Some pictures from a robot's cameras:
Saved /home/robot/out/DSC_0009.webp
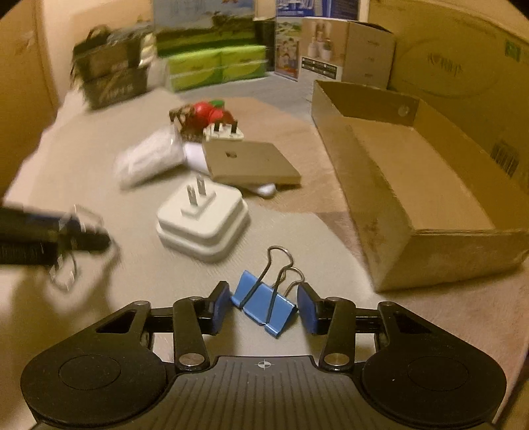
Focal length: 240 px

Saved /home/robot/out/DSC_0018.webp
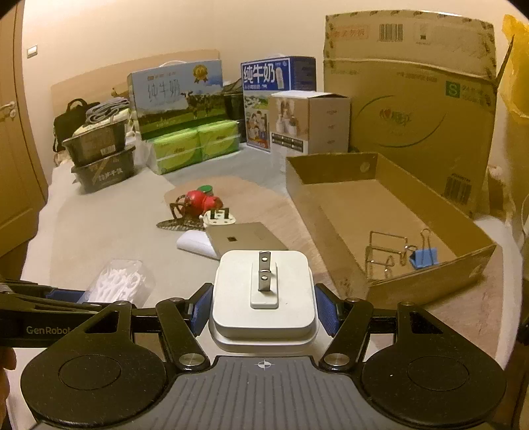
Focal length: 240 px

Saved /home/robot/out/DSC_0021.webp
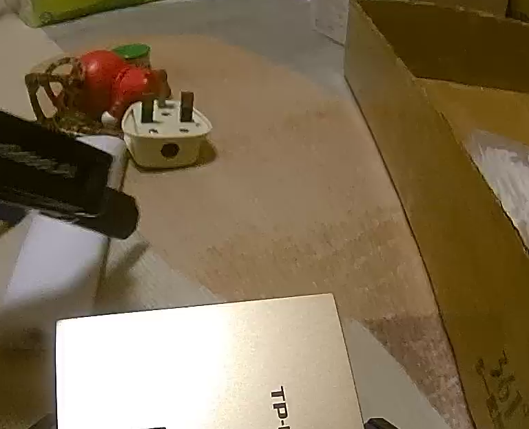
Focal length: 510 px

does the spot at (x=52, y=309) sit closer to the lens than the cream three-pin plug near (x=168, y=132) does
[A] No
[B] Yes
B
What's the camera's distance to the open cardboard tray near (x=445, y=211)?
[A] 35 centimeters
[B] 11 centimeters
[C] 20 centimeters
C
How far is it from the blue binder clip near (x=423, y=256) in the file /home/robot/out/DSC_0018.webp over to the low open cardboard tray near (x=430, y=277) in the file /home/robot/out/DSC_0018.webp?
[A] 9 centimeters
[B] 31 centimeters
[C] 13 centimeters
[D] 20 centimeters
A
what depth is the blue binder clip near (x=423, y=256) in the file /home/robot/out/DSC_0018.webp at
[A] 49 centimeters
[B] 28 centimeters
B
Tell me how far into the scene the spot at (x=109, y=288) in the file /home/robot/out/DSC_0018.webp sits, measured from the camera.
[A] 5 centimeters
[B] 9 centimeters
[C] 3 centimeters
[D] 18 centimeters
D
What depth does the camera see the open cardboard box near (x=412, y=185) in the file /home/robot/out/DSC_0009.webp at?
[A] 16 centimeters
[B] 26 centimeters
B
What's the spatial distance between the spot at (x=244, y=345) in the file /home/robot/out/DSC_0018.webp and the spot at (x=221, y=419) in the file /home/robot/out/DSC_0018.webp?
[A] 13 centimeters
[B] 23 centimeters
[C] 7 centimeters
C
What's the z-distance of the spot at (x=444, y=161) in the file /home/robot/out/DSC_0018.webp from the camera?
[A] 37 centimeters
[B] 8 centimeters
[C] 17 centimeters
A
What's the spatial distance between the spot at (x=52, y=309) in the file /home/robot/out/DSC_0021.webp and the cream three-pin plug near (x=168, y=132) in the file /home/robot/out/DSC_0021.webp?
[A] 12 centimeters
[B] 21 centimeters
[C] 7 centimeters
A
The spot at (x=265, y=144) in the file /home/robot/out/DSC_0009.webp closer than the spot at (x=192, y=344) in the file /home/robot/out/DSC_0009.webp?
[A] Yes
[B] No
B
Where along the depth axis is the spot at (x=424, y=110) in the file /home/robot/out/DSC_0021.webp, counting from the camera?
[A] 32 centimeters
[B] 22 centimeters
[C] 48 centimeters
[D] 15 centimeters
B
